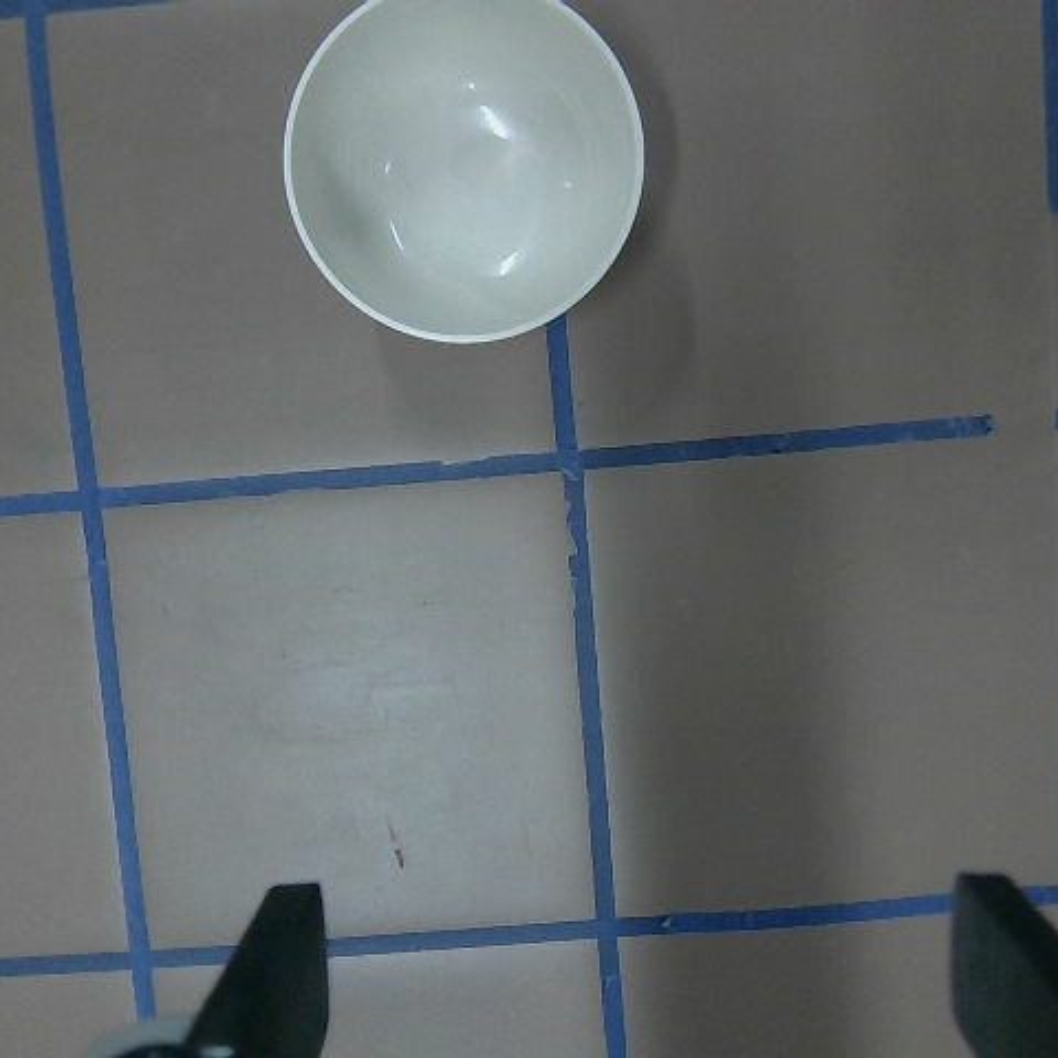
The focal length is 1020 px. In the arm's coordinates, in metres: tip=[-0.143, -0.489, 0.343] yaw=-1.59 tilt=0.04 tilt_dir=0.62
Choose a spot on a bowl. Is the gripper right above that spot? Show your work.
Bowl: pixel (466, 137)
Going straight down, the gripper lands at: (593, 594)
Error right in the picture: about -0.060 m
Error up in the picture: about 0.222 m
Picture right, in the arm's axes = (cos(yaw), sin(yaw)) = (cos(-1.59), sin(-1.59)) = (-0.019, -1.000)
Picture up, in the arm's axes = (-sin(yaw), cos(yaw)) = (1.000, -0.019)
Move = error right * picture right + error up * picture up = -0.060 * (-0.019, -1.000) + 0.222 * (1.000, -0.019) = (0.223, 0.056) m
Target = tip + move = (-0.143, -0.489) + (0.223, 0.056) = (0.080, -0.433) m
Length of the move = sqrt(0.223^2 + 0.056^2) = 0.230 m
Lined up (within 0.02 m)? 0.230 >= 0.02, so no
